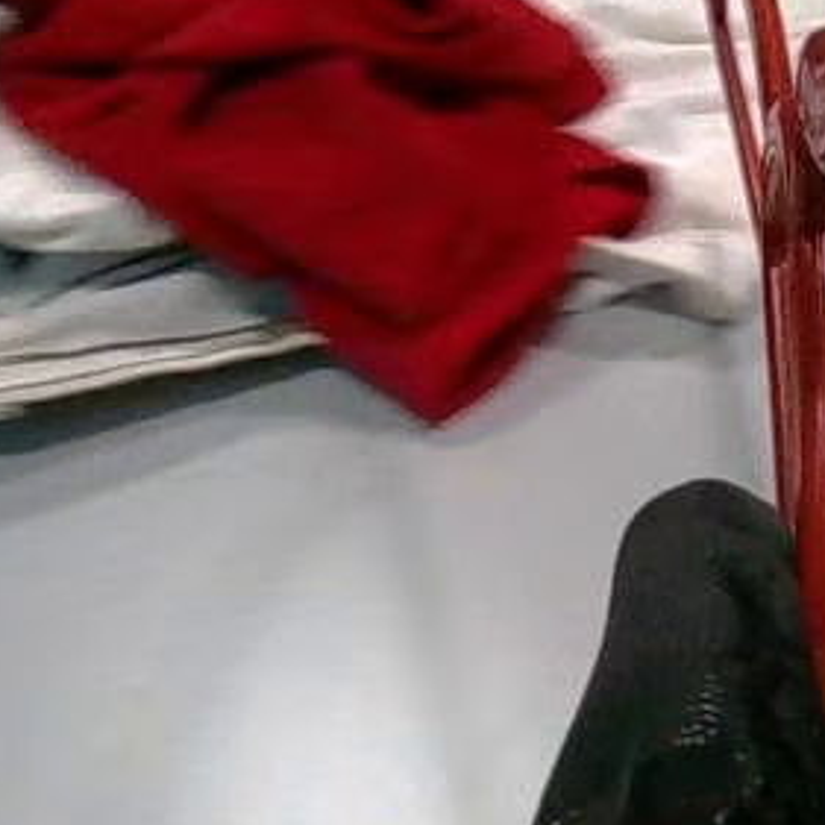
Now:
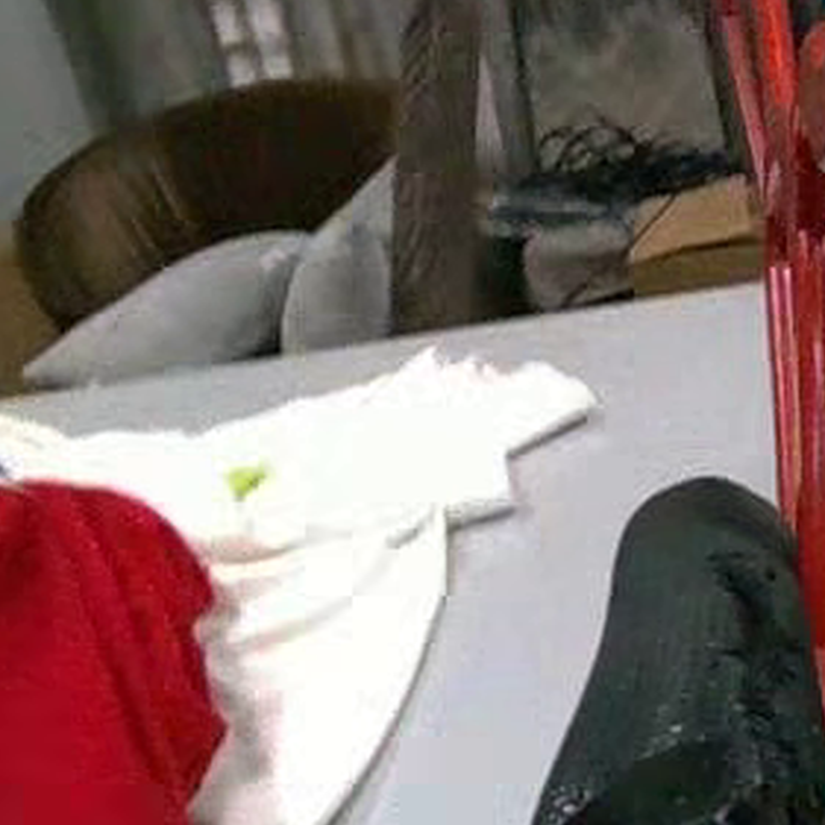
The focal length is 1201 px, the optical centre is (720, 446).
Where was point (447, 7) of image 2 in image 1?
out of view
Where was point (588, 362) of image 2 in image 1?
out of view
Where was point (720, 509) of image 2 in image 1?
on the gripper
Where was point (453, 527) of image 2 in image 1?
out of view
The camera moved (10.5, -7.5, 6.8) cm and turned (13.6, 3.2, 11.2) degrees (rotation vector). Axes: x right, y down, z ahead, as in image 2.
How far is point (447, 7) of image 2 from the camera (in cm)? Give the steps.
Same point in image 1: out of view, so can't triangulate
Depth ≈ 129.9 cm
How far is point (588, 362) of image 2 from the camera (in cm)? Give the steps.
Same point in image 1: out of view, so can't triangulate
Depth ≈ 60.5 cm
